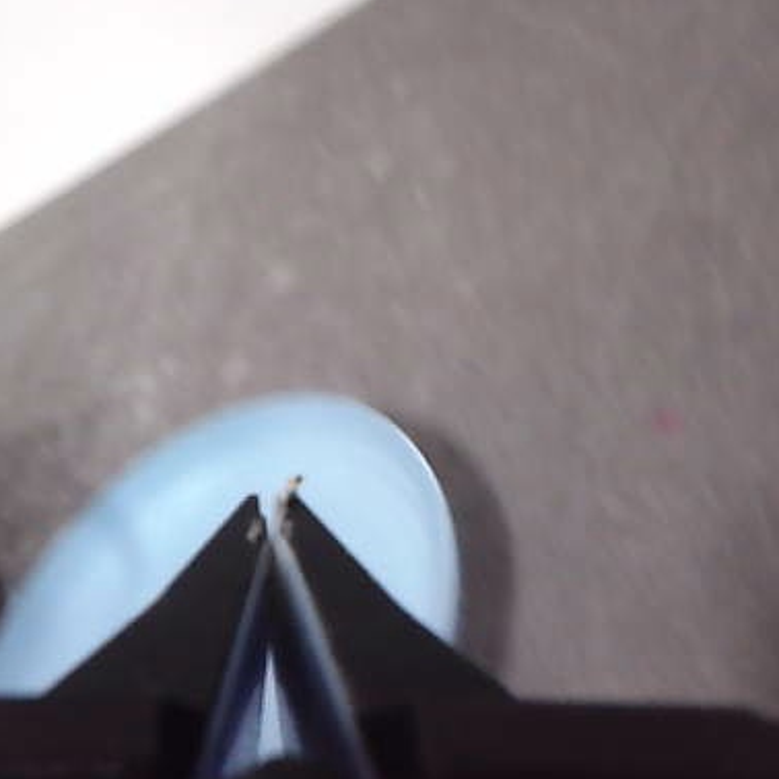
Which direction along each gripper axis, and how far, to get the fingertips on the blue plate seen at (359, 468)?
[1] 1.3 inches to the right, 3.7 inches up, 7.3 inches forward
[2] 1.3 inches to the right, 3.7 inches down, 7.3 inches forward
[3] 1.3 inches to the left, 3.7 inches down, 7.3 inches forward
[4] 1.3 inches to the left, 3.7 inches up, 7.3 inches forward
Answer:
2
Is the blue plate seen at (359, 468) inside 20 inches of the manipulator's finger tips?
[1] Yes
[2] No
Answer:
1
